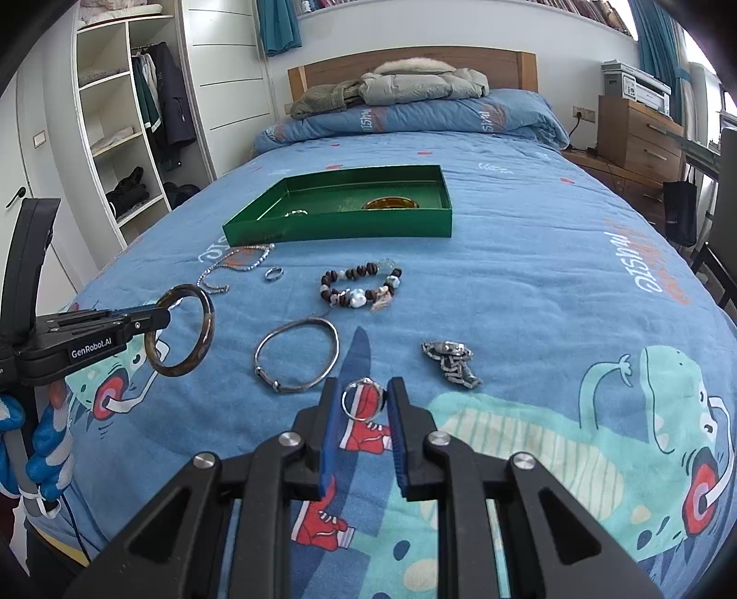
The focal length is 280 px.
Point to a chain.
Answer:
(454, 362)

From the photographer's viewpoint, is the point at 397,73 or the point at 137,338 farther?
the point at 397,73

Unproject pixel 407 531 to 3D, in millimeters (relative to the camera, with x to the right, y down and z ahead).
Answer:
(22, 112, 110)

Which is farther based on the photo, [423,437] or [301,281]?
[301,281]

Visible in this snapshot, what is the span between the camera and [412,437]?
0.078m

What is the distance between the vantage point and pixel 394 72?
1038 mm

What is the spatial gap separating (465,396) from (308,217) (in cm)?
26.1

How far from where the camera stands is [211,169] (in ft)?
4.325

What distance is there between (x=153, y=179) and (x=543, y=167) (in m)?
1.649

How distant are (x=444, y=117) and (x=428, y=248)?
109.5cm

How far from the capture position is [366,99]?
104.9 cm

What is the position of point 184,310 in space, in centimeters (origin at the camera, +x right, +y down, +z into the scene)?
(-20.9, 0.0, 28.0)

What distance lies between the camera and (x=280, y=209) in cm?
45.1

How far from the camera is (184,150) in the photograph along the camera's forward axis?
1233 millimetres

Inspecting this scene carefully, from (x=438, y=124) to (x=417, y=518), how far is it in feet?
4.379

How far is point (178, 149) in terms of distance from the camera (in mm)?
1175

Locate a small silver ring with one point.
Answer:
[364, 400]

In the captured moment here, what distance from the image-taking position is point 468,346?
191 mm

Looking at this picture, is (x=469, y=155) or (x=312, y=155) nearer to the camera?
(x=469, y=155)
